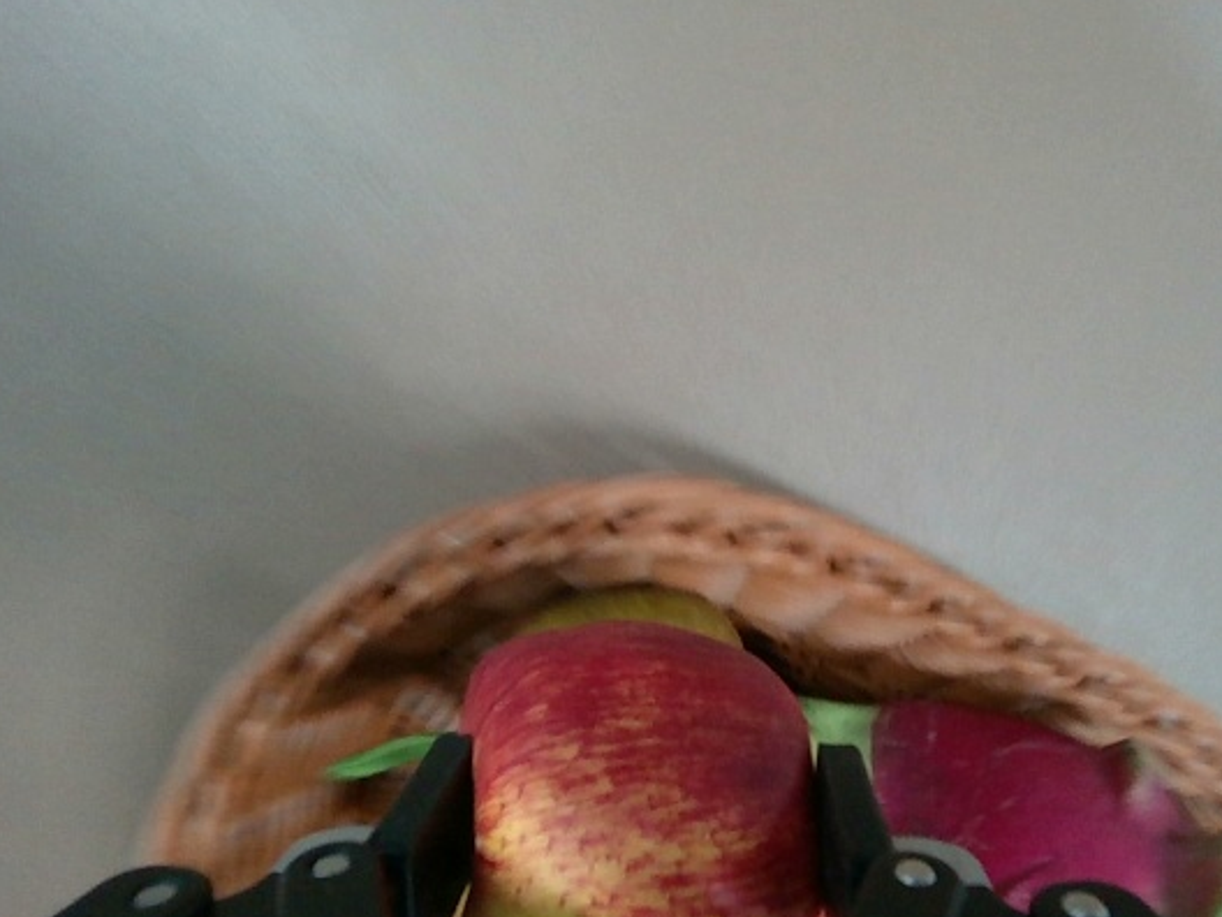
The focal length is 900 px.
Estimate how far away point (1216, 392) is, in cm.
29.0
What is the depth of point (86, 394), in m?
0.257
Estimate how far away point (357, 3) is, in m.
0.252
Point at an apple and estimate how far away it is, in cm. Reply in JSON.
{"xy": [646, 862], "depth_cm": 12.7}
